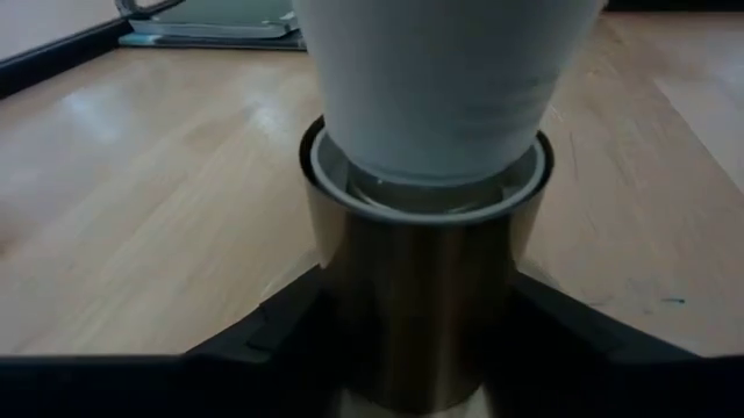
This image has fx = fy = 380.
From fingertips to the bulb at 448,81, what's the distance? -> The fingertips are 7.1 cm from the bulb at 448,81.
